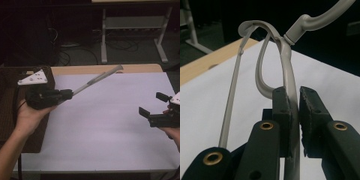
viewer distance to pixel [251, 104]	410 mm
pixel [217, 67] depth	506 mm
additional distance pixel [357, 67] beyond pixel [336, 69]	315 mm
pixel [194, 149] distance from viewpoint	315 mm
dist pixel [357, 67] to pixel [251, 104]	727 mm
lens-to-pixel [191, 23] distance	1712 mm
